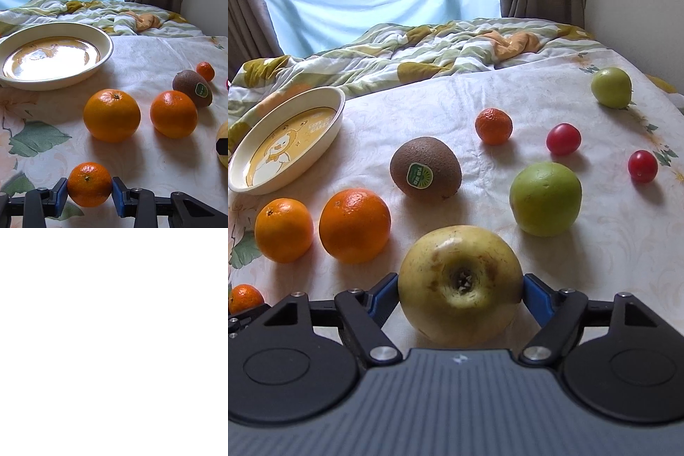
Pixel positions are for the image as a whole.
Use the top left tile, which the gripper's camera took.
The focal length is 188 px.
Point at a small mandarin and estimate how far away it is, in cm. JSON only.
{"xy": [90, 185], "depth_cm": 13.1}
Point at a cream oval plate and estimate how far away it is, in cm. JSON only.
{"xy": [49, 59], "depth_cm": 28.1}
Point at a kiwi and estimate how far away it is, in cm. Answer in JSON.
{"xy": [192, 88], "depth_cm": 21.5}
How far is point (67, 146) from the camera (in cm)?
19.9
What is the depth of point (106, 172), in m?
0.140
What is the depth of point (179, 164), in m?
0.188
